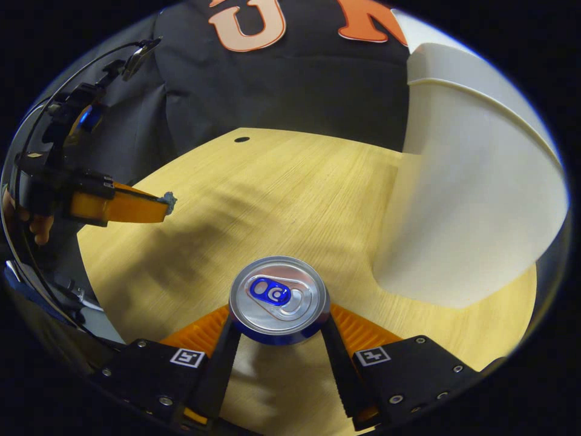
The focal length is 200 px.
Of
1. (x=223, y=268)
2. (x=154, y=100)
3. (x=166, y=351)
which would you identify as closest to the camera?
(x=166, y=351)

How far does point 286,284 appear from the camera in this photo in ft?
0.39

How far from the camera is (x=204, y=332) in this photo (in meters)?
0.09

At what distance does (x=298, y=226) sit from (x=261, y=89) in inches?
19.40

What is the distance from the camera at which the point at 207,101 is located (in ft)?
1.55

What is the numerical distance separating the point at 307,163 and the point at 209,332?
407 millimetres

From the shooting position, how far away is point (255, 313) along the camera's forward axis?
0.10m

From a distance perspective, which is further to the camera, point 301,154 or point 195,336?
point 301,154

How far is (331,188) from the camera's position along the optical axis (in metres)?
0.36

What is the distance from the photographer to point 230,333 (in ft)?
0.32

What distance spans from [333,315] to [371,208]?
0.24 metres

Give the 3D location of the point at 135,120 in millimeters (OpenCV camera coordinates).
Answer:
(-573, -432, 462)

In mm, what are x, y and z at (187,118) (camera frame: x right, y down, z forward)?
(-345, -391, 514)

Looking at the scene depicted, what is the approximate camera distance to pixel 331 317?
4.60 inches

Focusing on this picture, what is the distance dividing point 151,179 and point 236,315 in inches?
20.90

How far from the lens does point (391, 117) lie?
0.41 metres

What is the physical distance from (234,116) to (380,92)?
0.45 meters

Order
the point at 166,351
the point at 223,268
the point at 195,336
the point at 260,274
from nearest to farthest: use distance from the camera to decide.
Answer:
1. the point at 166,351
2. the point at 195,336
3. the point at 260,274
4. the point at 223,268

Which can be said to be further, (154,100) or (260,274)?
(154,100)

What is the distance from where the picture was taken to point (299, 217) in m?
0.31

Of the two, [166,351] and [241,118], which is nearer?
[166,351]

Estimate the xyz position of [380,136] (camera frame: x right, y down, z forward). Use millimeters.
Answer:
(264, -266, 471)

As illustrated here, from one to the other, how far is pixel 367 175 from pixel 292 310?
0.36 metres
